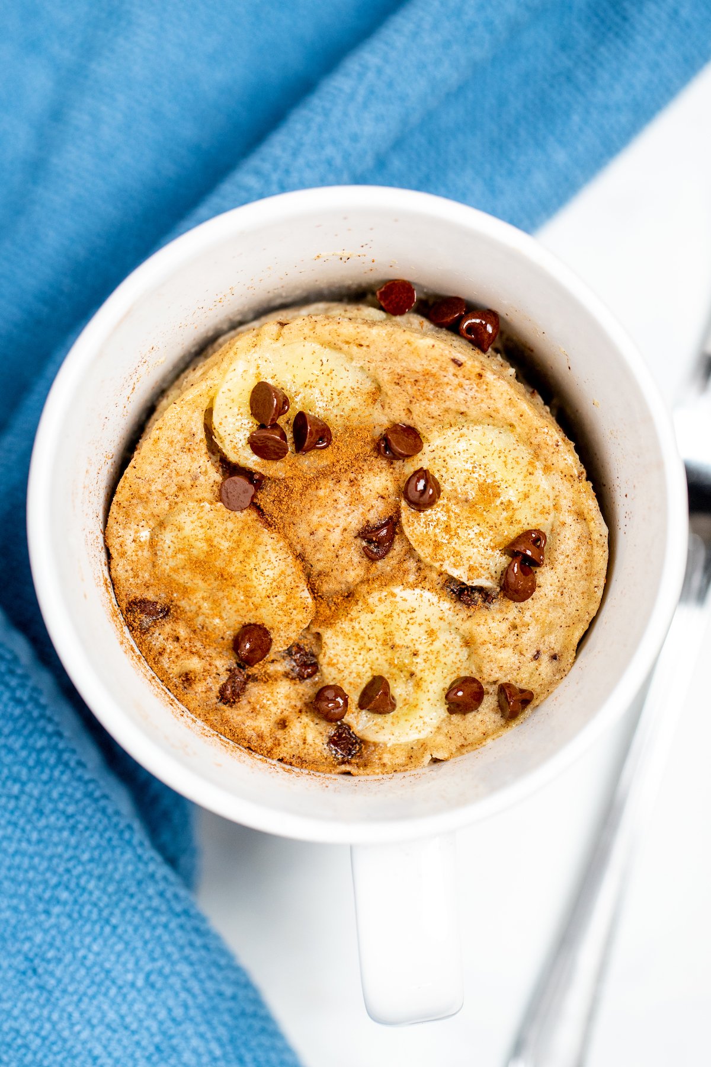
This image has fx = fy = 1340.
Looking at this photo, what's the depth of the mug handle?
198 mm
What's the depth to the mug rim?
188 mm
What depth would a depth sensor at the camera report for the mug cake?
209 mm
Looking at this photo, what's the depth of the white ceramic mug?
201 mm
Who's farther from the camera here, the surface at column 158, row 98 or the surface at column 540, row 437?
the surface at column 158, row 98
